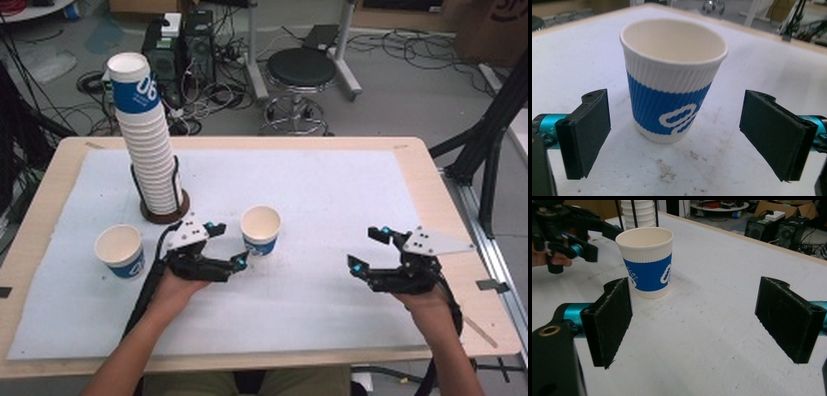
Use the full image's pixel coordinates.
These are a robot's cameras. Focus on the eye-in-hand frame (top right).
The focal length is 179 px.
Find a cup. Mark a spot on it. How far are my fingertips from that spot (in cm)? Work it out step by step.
Where the fingertips would meet: pixel (674, 109), depth ≈ 11.4 cm
Cup: pixel (674, 77), depth ≈ 10.7 cm
Forward = object depth - fingertip depth = 10.7 - 11.4 = -0.7 cm
Right of the fingertips ≈ -0.1 cm
Down from the fingertips ≈ -2.0 cm
Total distance = sqrt(forward^2 + right^2 + down^2) = sqrt((-0.7)^2 + (-0.1)^2 + (-2.0)^2) = 2.1 cm
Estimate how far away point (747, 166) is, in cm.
15.5
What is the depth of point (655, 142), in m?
0.166
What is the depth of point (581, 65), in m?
0.256
